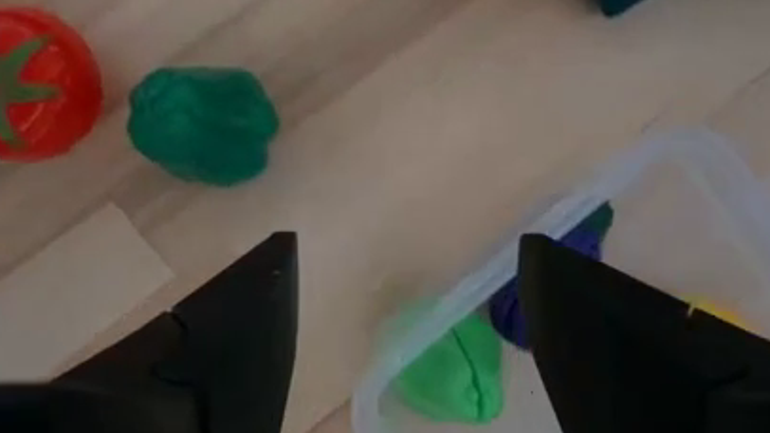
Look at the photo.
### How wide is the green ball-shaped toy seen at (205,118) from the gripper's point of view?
Approximately 2.0 inches

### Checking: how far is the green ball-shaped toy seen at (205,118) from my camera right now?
Approximately 8.1 inches

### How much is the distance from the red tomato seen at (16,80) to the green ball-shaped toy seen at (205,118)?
Approximately 2.4 inches

